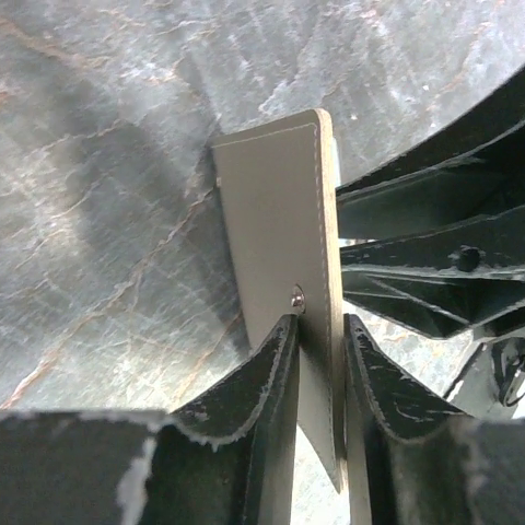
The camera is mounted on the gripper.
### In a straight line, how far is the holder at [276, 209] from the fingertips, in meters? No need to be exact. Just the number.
0.04

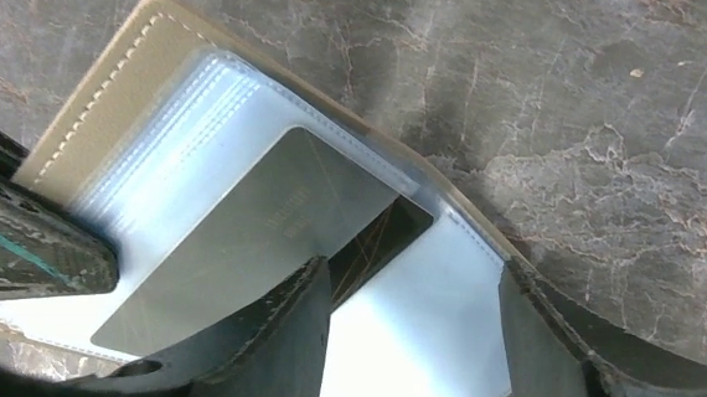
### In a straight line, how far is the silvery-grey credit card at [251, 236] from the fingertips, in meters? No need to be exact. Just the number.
0.04

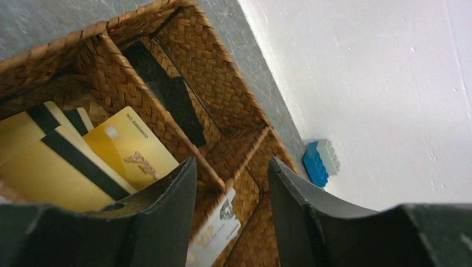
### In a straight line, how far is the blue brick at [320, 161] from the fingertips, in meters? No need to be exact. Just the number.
0.33

